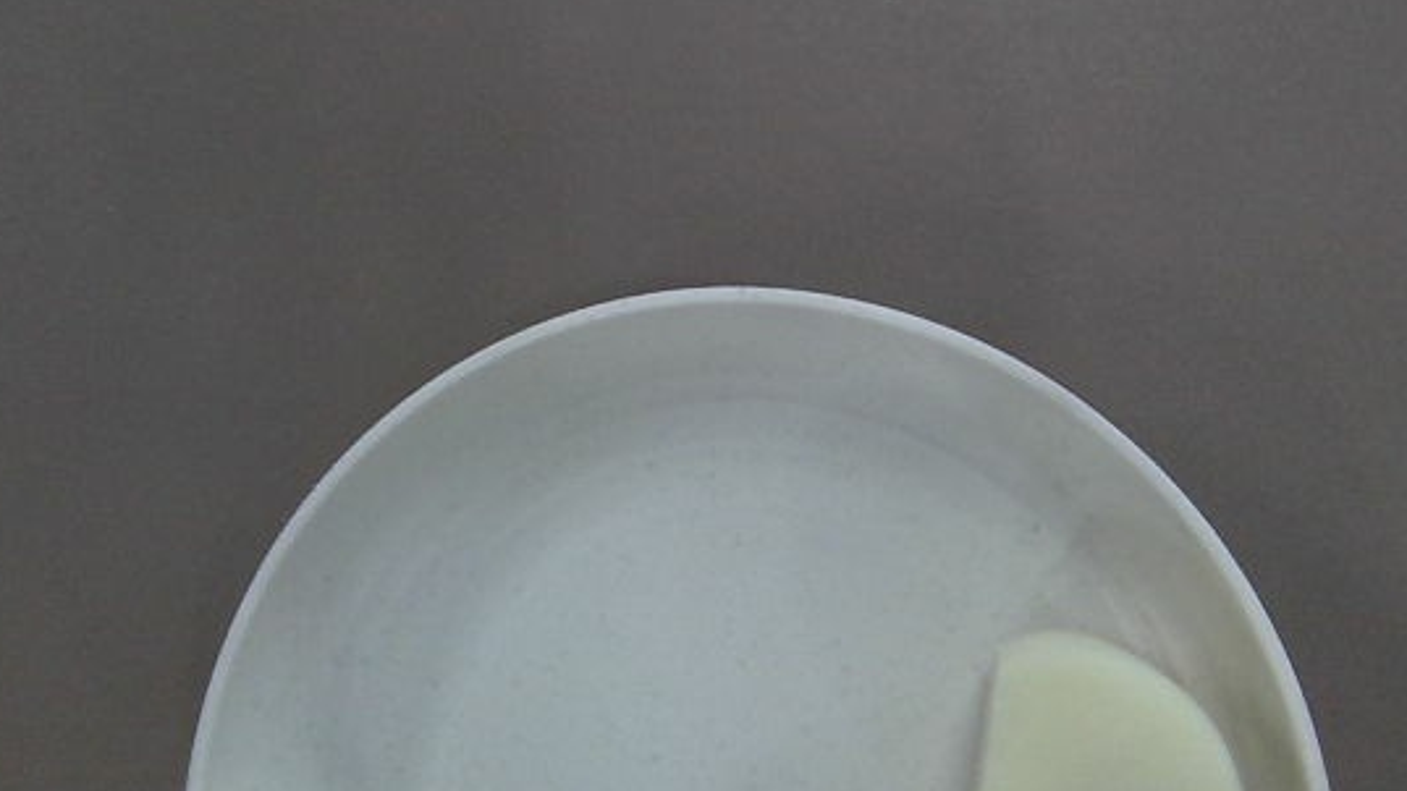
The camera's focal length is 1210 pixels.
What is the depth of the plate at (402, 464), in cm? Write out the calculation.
True span: about 19.1 cm
Edge pixels: (221, 649), (1282, 649)
Apparent span = 1282 - 221 = 1061 px
Depth = focal length * true span / apparent span = 1210 * 19.1 / 1061 = 21.8 cm
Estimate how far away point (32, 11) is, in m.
0.282
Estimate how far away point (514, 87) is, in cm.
26.3
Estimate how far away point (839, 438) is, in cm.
23.4
